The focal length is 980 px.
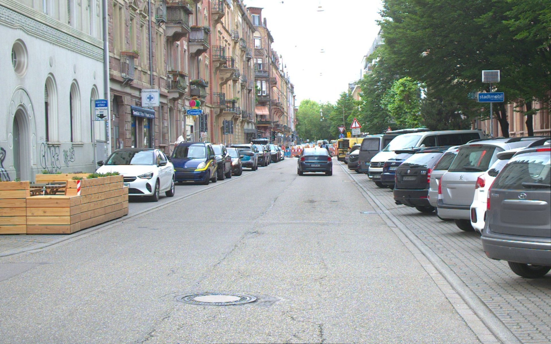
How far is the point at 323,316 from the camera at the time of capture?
8.93 m

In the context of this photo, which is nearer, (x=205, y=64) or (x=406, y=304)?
(x=406, y=304)

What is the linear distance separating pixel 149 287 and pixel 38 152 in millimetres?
18579

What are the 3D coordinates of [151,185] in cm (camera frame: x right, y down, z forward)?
(-321, 43, 2588)

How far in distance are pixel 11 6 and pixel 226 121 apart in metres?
51.1

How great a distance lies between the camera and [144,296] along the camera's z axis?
9.80 meters

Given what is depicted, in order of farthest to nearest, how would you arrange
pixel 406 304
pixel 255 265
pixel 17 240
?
pixel 17 240, pixel 255 265, pixel 406 304

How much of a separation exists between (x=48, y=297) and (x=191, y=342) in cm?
264

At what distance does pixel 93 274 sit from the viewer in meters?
11.5

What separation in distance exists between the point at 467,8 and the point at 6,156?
56.4 ft

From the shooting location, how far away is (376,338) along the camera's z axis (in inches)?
316

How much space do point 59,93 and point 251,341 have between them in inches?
958

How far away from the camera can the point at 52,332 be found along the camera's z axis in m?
7.96

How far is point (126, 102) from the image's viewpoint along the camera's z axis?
133 ft

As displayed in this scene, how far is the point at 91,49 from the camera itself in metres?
34.4

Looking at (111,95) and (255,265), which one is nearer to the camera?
(255,265)

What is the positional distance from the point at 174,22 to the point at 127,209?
33636mm

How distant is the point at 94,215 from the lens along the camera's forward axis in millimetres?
17623

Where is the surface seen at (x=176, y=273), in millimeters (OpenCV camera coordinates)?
(-1161, 1239, 11688)

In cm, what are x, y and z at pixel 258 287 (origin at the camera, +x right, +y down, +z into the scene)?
(-16, 128, 1059)

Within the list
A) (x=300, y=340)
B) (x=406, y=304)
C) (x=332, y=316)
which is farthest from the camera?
(x=406, y=304)

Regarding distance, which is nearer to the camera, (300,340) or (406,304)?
(300,340)

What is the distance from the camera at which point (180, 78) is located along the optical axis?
181 ft
